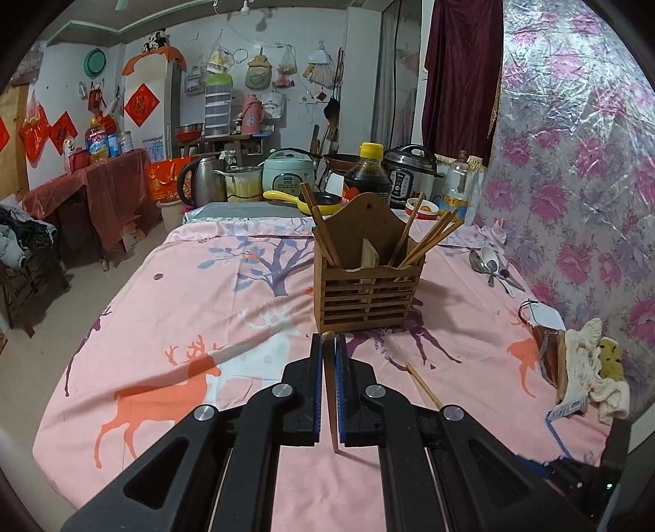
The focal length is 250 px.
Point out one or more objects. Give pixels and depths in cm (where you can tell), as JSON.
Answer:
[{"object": "wooden slatted utensil holder", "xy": [367, 282], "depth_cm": 33.9}, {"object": "brown chopstick", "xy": [330, 401]}, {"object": "soy sauce bottle", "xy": [367, 174], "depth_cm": 34.4}, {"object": "pink deer-print cloth", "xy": [184, 319], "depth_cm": 36.8}]

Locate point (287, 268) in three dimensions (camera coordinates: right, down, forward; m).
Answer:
(-0.087, -0.020, 0.516)

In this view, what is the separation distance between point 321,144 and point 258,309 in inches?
90.17

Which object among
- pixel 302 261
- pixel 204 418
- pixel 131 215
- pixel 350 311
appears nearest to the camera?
pixel 204 418

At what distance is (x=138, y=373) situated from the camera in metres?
0.26

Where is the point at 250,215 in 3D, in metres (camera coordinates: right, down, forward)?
(-0.256, -0.207, 0.777)

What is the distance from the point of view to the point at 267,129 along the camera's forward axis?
6.474ft

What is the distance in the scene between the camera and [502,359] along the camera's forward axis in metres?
0.33

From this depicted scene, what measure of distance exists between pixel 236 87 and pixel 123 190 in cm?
141.2

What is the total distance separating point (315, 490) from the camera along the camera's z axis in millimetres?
187

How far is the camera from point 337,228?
0.35 metres

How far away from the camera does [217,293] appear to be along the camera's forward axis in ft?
1.42

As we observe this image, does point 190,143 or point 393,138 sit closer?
point 190,143

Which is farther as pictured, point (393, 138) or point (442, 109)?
point (393, 138)

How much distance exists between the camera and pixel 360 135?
2082 mm

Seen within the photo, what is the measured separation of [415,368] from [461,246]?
505 mm

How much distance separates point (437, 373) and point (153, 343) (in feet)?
1.41

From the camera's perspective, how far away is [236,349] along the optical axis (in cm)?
32.9
